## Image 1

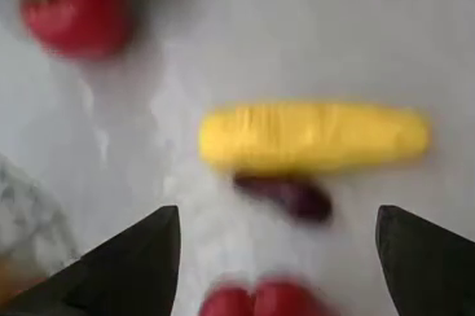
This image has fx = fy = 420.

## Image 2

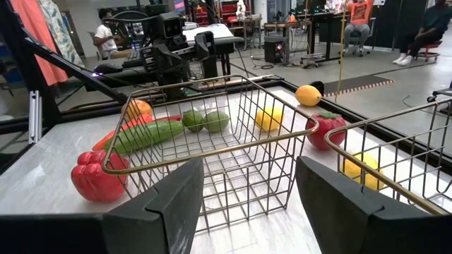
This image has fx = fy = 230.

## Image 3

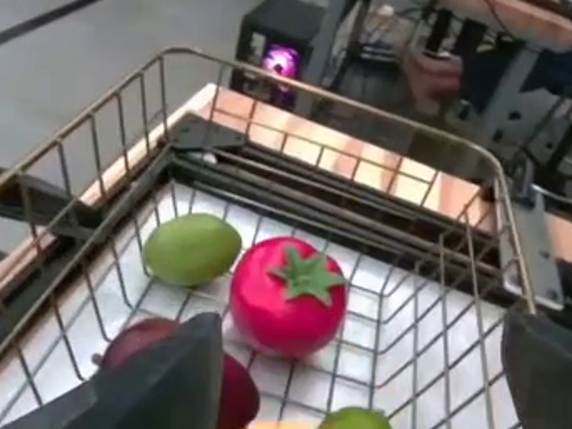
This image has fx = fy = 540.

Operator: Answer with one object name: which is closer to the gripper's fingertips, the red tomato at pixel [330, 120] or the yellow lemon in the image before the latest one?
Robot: The red tomato
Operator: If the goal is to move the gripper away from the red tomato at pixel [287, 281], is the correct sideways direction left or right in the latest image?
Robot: Right
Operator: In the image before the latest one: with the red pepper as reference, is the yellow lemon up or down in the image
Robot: Up
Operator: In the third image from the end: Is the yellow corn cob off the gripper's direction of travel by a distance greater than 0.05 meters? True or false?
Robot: False
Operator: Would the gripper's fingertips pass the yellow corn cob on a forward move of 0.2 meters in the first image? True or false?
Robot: True
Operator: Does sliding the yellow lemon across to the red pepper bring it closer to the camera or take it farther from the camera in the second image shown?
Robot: Closer
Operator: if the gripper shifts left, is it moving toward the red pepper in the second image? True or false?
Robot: True
